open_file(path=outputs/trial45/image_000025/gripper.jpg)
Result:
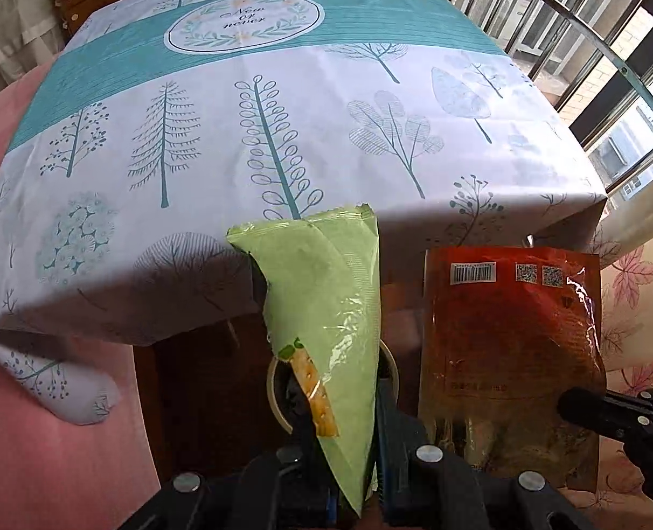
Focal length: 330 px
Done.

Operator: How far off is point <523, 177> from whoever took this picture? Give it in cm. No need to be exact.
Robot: 25
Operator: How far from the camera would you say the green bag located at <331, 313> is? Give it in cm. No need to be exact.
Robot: 10
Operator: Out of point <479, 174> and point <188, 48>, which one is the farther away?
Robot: point <188, 48>
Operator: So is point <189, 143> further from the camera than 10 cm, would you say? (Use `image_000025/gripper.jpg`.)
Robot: Yep
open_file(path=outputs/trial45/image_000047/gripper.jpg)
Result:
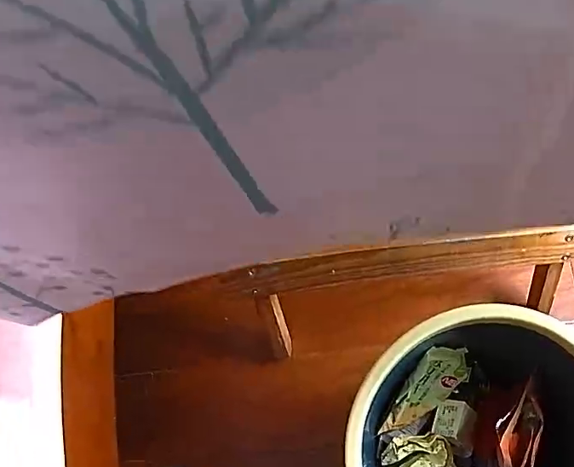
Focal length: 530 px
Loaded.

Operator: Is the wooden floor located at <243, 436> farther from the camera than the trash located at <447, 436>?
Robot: Yep
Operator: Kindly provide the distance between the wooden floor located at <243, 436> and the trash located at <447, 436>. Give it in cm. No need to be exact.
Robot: 28
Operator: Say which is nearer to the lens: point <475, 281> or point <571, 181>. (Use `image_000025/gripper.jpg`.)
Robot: point <475, 281>
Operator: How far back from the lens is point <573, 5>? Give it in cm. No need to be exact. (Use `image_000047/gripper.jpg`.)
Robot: 7
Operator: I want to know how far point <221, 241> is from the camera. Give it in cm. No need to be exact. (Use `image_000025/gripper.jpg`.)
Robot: 21
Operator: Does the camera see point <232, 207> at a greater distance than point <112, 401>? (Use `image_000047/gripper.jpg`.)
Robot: Nope
